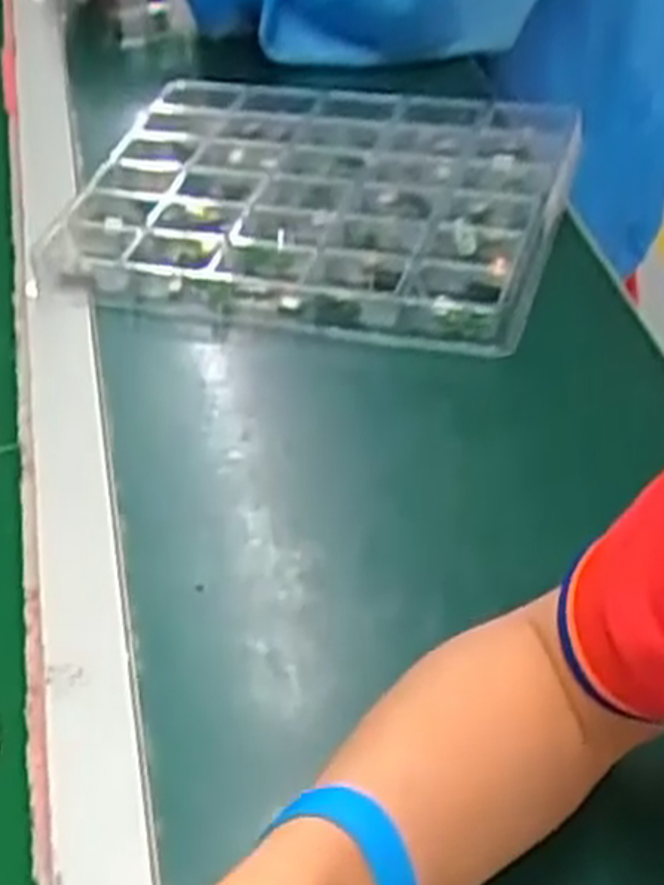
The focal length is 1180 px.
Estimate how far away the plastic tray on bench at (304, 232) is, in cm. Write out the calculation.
Endpoints: (83, 187), (553, 239)
Physical size ≈ 31.1 cm
Apparent size = sqrt((553 - 83)^2 + (239 - 187)^2) = 473 px
Depth = focal length * physical size / apparent size = 1180 * 31.1 / 473 = 77.6 cm
